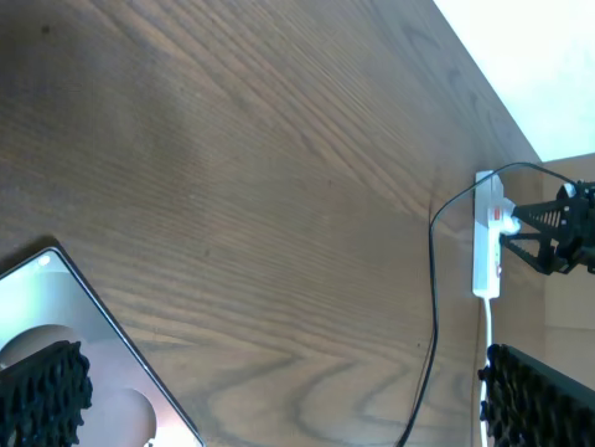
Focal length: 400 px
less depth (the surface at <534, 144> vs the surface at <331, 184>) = surface at <331, 184>
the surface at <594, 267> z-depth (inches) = 21.3
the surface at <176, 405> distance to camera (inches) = 10.2
